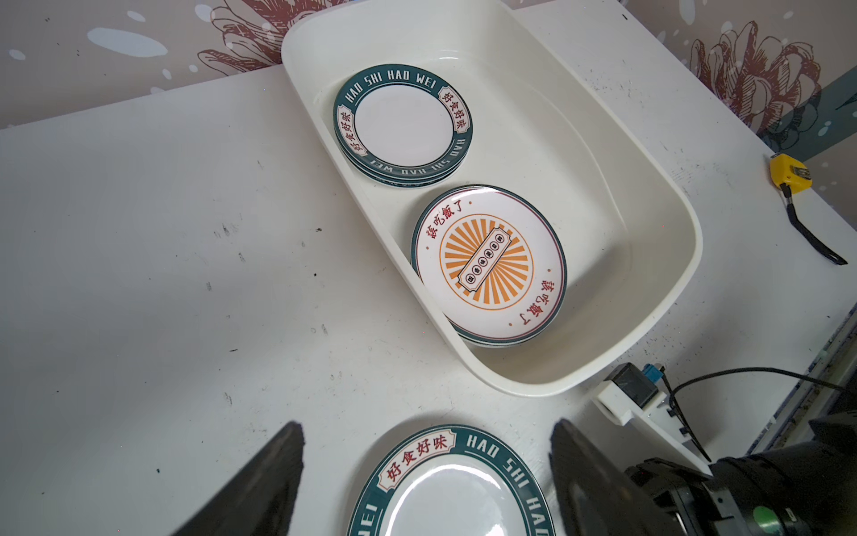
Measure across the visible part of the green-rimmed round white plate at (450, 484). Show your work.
True span ~ 15.1 cm
Opposite edges: (368, 480), (535, 480)
Span in pixels = 535 - 368 = 167 px
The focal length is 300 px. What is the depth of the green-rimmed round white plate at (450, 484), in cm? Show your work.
Distance from the camera = focal length * true span / span in pixels = 300 * 15.1 / 167 = 27.1 cm
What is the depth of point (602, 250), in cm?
40.3
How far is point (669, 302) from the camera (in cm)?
28.5
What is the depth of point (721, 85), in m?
0.627
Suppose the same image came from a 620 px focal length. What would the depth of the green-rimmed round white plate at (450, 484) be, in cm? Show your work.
Distance from the camera = focal length * true span / span in pixels = 620 * 15.1 / 167 = 56.1 cm
